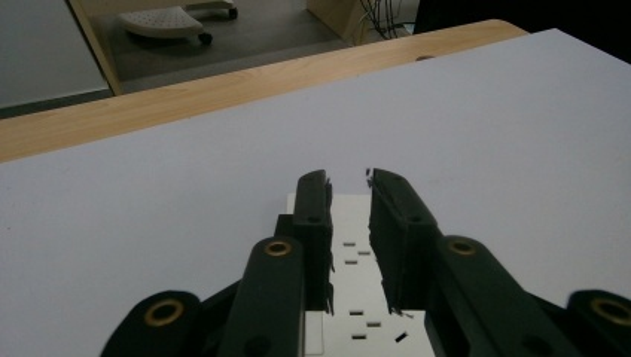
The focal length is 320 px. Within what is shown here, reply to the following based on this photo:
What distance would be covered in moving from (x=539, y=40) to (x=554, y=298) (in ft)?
1.535

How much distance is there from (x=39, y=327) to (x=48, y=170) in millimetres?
134

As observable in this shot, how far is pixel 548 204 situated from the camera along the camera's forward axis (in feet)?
0.913

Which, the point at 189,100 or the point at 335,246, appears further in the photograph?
the point at 189,100

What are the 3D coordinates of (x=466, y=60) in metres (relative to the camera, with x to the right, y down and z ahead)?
(0.214, -0.166, 0.450)

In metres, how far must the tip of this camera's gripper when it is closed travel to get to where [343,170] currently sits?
0.175

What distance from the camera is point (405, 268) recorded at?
3.06 inches

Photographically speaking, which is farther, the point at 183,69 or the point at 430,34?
the point at 183,69

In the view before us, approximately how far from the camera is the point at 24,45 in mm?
1033

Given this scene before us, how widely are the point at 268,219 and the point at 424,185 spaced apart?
13.9 cm

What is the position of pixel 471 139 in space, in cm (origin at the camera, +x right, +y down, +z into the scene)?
(16.2, -4.0, 33.1)

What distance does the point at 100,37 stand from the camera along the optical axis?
4.548ft

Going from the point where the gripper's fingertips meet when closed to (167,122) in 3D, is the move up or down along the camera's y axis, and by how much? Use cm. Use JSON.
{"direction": "up", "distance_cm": 6.0}

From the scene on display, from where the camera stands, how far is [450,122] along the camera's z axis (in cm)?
34.7

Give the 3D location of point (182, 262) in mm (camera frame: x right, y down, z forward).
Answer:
(-89, 57, 217)

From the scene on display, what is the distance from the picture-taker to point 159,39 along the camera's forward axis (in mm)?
1678

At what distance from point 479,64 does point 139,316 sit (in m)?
0.501

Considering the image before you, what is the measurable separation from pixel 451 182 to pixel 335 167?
10.5 centimetres

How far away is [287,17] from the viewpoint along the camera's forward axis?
6.553 ft

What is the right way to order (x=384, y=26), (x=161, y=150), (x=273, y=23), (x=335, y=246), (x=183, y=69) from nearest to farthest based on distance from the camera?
1. (x=335, y=246)
2. (x=161, y=150)
3. (x=183, y=69)
4. (x=384, y=26)
5. (x=273, y=23)

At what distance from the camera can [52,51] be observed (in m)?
1.081

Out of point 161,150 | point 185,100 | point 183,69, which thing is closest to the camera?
point 161,150

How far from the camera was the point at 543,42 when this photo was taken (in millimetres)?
514

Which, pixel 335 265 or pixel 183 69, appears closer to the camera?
pixel 335 265

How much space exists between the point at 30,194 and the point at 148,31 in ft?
5.302

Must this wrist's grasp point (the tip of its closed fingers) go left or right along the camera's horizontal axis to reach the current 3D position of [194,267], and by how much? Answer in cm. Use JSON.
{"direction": "left", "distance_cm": 9.1}

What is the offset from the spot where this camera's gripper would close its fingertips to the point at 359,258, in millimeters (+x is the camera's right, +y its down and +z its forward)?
(18, 44, 90)
